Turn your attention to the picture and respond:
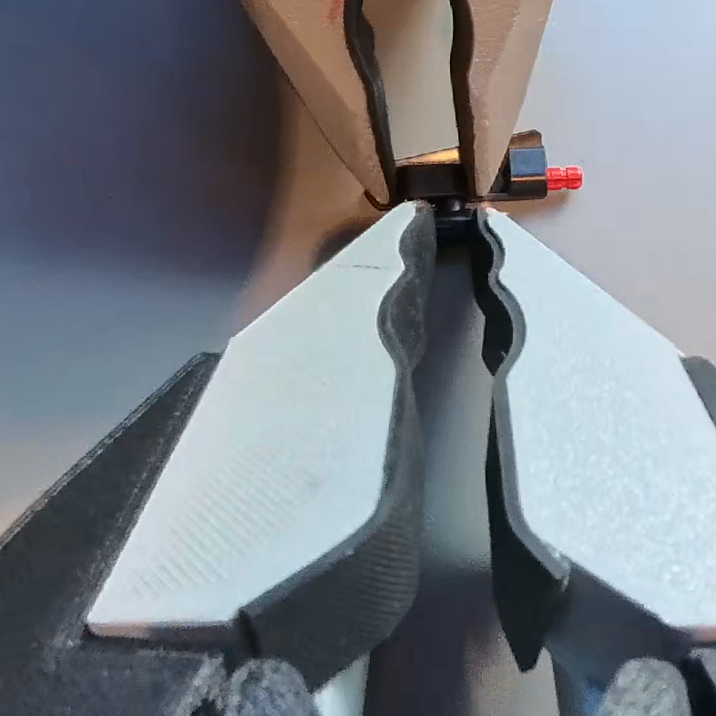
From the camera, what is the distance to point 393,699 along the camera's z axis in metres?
0.14

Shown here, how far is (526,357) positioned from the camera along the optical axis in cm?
9.4

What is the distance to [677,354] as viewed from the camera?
9.3 centimetres

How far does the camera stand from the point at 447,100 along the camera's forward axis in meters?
0.16

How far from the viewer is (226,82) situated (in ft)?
0.54

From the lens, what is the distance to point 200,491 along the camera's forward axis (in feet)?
0.27

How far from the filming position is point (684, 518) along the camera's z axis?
7.2 centimetres

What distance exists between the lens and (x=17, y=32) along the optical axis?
17.1 centimetres

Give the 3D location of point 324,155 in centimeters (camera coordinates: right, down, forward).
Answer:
(-0.6, -4.5, 15.8)

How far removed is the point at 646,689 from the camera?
0.194 ft

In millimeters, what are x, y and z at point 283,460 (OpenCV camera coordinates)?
(-7, 10, 83)

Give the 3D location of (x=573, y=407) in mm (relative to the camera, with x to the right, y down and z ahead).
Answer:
(26, 5, 86)
